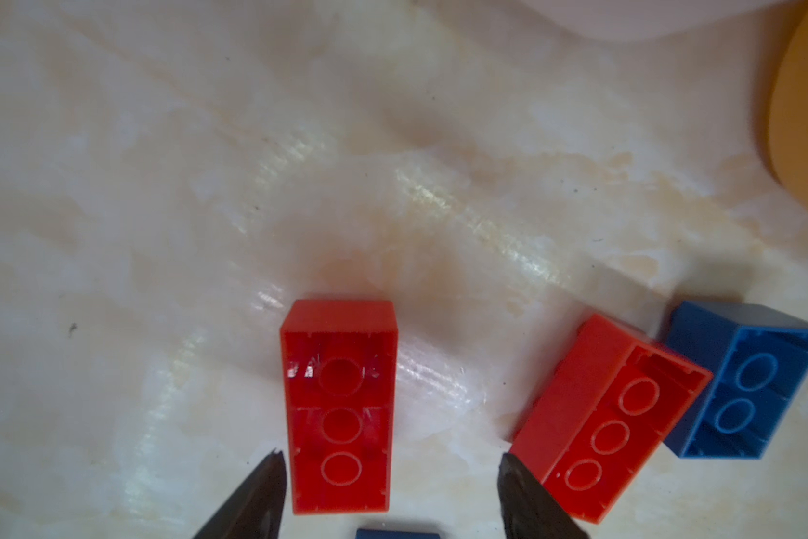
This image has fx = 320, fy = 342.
In a horizontally flipped copy of this image, which side of the red brick at [340, 405] would the blue neighbour be on, left or right?
Answer:
Left
Suppose the red brick at [340, 405] stays put and the blue neighbour is blown away from it. Would the blue neighbour drift to the right in the photo?
Answer:
Yes
